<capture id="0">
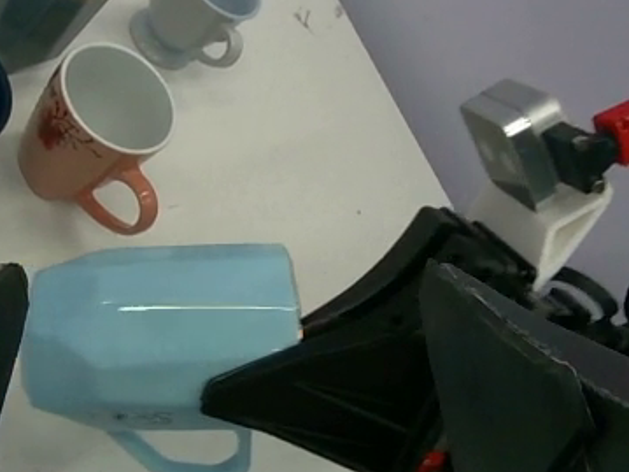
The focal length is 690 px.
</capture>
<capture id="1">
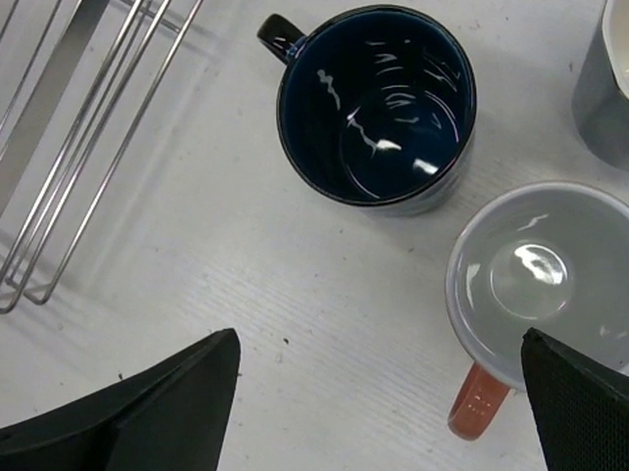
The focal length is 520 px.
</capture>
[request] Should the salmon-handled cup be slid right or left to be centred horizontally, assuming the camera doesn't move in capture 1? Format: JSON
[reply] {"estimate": "left"}
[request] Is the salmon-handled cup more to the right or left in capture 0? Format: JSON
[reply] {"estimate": "left"}
